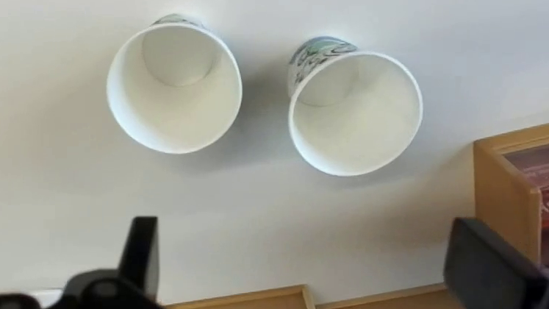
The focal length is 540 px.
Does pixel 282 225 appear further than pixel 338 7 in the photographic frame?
Yes

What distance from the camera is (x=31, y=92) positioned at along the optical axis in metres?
0.446

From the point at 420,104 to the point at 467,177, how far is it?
19.2 cm

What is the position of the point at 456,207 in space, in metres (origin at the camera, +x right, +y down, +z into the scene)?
(0.173, 0.052, 0.549)

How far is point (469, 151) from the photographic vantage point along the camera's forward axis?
0.523 metres

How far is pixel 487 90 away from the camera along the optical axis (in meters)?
0.500

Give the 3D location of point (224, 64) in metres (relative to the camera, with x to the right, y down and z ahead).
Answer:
(-0.040, -0.071, 0.429)

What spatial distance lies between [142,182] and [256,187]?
0.352ft

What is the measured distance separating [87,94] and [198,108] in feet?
0.343

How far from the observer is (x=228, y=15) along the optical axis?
44.2cm

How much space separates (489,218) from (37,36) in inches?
16.97

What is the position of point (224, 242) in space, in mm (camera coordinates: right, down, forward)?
(-50, 88, 534)

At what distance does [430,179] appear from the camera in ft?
1.744

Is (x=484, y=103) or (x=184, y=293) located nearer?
(x=484, y=103)

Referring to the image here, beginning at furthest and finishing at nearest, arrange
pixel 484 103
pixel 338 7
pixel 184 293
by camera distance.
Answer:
pixel 184 293, pixel 484 103, pixel 338 7

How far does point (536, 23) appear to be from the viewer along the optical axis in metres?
0.479

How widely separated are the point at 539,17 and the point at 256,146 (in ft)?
0.825

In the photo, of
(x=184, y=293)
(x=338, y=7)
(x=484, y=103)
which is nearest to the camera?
(x=338, y=7)

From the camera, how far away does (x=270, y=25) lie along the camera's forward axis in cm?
45.0

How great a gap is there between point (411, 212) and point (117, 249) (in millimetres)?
293

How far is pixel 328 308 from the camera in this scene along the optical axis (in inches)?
22.63

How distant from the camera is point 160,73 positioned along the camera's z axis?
1.490ft

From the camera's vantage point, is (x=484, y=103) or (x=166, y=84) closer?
(x=166, y=84)
